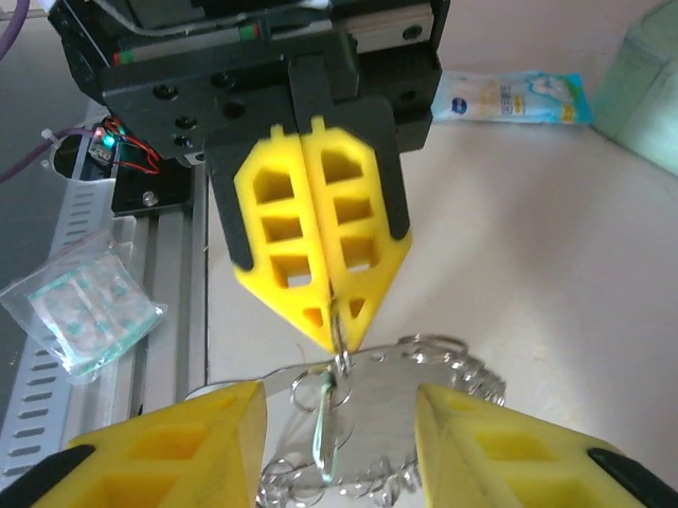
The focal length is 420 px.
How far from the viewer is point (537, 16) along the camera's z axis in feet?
1.806

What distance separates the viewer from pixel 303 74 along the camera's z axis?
0.367 ft

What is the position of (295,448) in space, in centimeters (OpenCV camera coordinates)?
(-2.6, 12.0, 25.5)

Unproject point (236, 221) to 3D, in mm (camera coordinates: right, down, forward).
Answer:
(-27, -9, 112)

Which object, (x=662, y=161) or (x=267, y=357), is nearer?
(x=267, y=357)

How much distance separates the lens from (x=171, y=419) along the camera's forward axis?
7.3 centimetres

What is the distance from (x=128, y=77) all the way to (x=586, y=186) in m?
0.388

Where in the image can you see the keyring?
[456,365]

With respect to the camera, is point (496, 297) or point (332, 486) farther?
point (496, 297)

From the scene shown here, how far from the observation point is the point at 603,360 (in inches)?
11.22

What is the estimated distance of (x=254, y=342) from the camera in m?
0.298

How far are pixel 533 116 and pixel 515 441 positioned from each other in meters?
0.416

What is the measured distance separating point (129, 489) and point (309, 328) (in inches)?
2.45

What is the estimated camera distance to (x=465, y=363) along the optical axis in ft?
0.922

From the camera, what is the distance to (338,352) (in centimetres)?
11.8

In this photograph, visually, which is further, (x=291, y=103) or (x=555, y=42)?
(x=555, y=42)

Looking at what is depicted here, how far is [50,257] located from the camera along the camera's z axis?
13.19 inches

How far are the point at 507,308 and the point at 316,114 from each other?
9.90 inches
